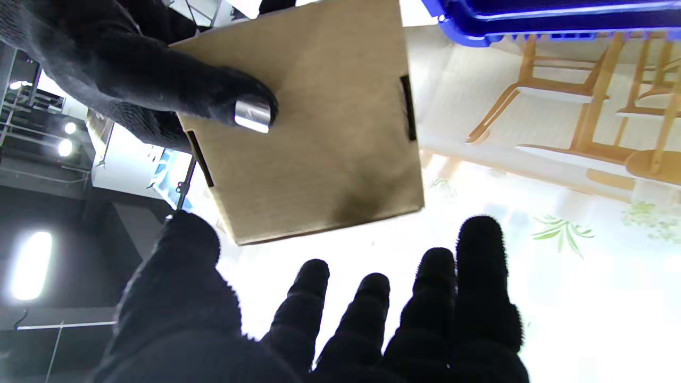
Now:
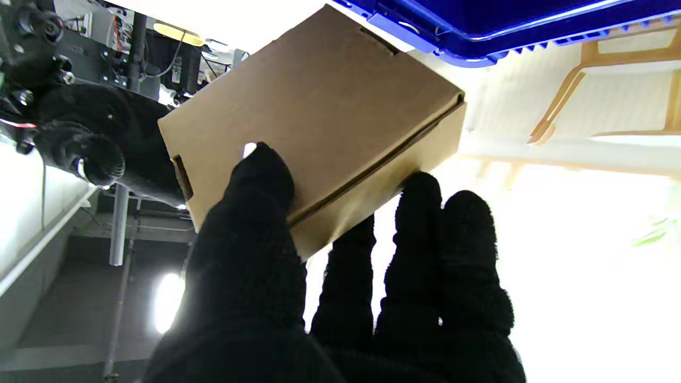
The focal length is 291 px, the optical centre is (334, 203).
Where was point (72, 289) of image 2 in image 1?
out of view
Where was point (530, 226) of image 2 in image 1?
[458, 215]
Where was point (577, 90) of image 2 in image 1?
[511, 104]
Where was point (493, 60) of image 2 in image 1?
[488, 42]
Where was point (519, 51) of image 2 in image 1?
[514, 37]
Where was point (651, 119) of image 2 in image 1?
[562, 139]
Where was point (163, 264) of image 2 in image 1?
[31, 220]
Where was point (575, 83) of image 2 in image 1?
[510, 98]
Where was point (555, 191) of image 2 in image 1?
[482, 187]
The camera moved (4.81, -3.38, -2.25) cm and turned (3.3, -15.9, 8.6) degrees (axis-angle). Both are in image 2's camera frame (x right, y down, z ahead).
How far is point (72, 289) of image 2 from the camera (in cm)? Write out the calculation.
Match in image 1: out of view, so can't triangulate
Depth ≈ 339.4 cm
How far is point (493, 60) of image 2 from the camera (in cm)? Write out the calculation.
Match in image 1: (488, 42)
Lens distortion: small
Without the rotation = (488, 42) rotated by (-3.3, 15.9, -8.6) degrees = (572, 3)
Shift in x = 572 − 493 = 79 px
Pixels from centre = 572 − 334 = 238 px
Depth = (focal length × move right − pixels from centre × move ahead) ÷ shift = (291 × 4.81 − 238 × (-2.25)) ÷ 79 = (1399.71 − (-535.5)) ÷ 79 = 1935.21 ÷ 79 = 24.5 cm
